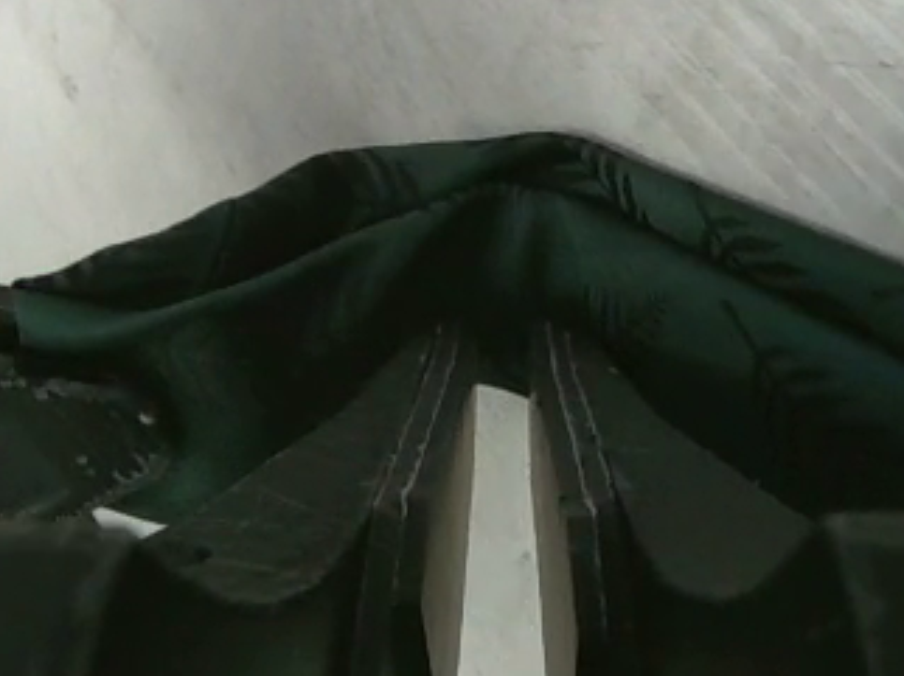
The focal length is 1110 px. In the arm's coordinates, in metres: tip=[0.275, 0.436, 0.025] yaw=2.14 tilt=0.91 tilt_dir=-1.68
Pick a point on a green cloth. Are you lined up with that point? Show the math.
Green cloth: at (849, 380)
Spot straight below the gripper: (501, 325)
Offset right in the picture ≈ 0.049 m
Offset up in the picture ≈ 0.009 m (measured in the arm's xy plane; from this camera angle, the point appears below the landing spot)
Picture right, in the arm's axes = (cos(yaw), sin(yaw)) = (cos(2.14), sin(2.14)) = (-0.539, 0.842)
Picture up, in the arm's axes = (-sin(yaw), cos(yaw)) = (-0.842, -0.539)
Move = offset right * picture right + offset up * picture up = 0.049 * (-0.539, 0.842) + 0.009 * (-0.842, -0.539) = (-0.034, 0.036) m
New position = tip + move = (0.275, 0.436) + (-0.034, 0.036) = (0.241, 0.472) m
Length of the move = sqrt((-0.034)^2 + 0.036^2) = 0.050 m
Lined up (within 0.02 m)? 0.050 >= 0.02, so no
